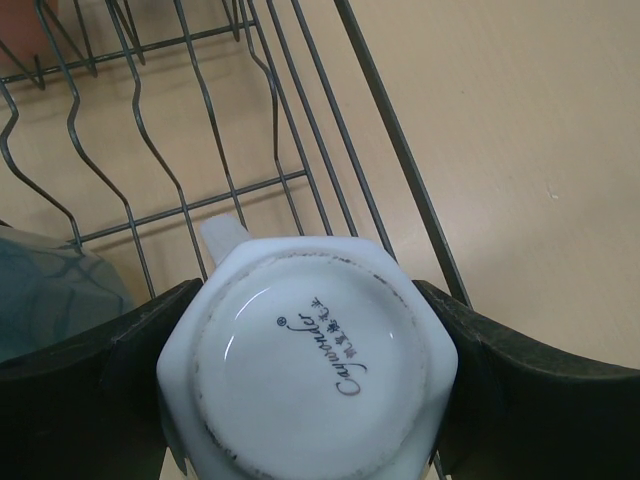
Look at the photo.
Which sits further from the lens, point (368, 170) or point (56, 345)?
=> Point (368, 170)
Which sits further from the lens, point (380, 58) or the white cup @ (300, 370)?
=> Point (380, 58)
Which sits further from the lens, point (240, 281) or point (573, 137)?
=> Point (573, 137)
Which sits further from the lens, point (511, 214) or point (501, 351)?
=> Point (511, 214)
Can you estimate how far point (368, 170) is from the white cup @ (300, 370) in cm?
=> 20.3 cm
